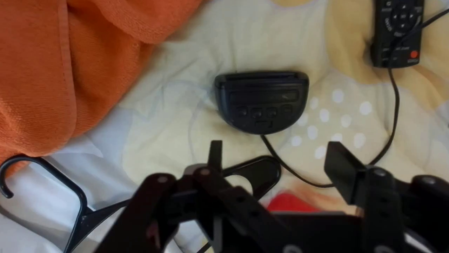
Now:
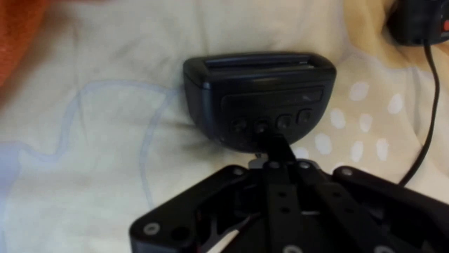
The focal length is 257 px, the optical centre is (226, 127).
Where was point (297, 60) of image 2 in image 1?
[288, 76]
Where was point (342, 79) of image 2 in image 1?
[326, 89]
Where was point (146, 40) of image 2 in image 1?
[200, 60]
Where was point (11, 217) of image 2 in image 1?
[126, 147]
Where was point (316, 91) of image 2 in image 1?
[293, 96]
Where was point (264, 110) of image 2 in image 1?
[259, 104]
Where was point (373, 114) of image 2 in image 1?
[348, 114]
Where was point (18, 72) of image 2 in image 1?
[137, 75]
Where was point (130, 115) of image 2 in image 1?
[187, 100]
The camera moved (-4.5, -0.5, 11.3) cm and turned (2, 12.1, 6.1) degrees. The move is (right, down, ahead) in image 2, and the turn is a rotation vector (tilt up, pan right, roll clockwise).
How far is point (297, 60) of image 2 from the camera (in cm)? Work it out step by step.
In image 1: (288, 76)
Lens distortion: small
Without the rotation = (288, 76) rotated by (-2, -12.1, -6.1) degrees = (227, 83)
Parallax in x = 227 - 297 = -70 px
Pixels from centre = 227 - 226 = 1 px
Depth = (focal length * move right - pixels from centre * move ahead) / parallax = (257 * (-4.5) - 1 * 11.3) / (-70) = (-1156.5 - 11.3) / (-70) = -1167.8 / (-70) = 16.7 cm
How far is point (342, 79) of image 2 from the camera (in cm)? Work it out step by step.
In image 1: (326, 89)
Lens distortion: small
Without the rotation = (326, 89) rotated by (-2, -12.1, -6.1) degrees = (263, 93)
Parallax in x = 263 - 342 = -79 px
Pixels from centre = 263 - 226 = 37 px
Depth = (focal length * move right - pixels from centre * move ahead) / parallax = (257 * (-4.5) - 37 * 11.3) / (-79) = (-1156.5 - 418.1) / (-79) = -1574.6 / (-79) = 19.9 cm
